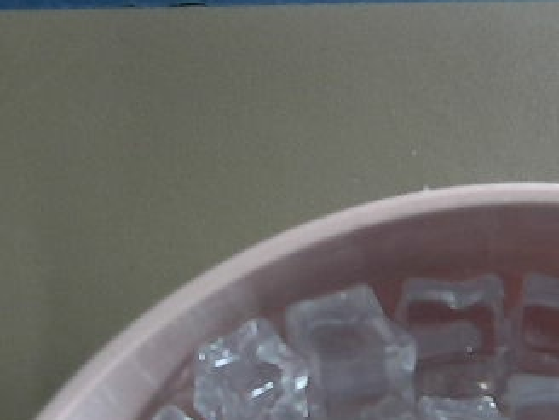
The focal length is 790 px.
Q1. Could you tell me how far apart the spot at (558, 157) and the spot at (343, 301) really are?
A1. Estimated: 3.5 inches.

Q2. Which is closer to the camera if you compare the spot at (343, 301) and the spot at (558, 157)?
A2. Should be the spot at (343, 301).

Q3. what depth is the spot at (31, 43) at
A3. The camera is 9.1 inches from the spot at (31, 43).

